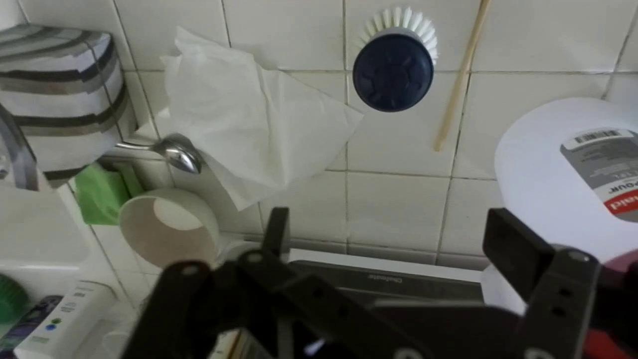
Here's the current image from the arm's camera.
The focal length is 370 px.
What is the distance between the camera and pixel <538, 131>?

30.6 centimetres or so.

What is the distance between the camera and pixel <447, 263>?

46.0 centimetres or so.

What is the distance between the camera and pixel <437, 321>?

9.0 centimetres or so.

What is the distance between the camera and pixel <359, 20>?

32.4 centimetres or so.

